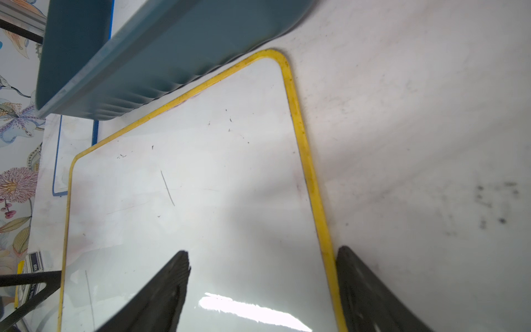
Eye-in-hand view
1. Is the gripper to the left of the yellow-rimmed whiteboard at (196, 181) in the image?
no
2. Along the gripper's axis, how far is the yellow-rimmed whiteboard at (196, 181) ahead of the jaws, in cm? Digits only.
6.7
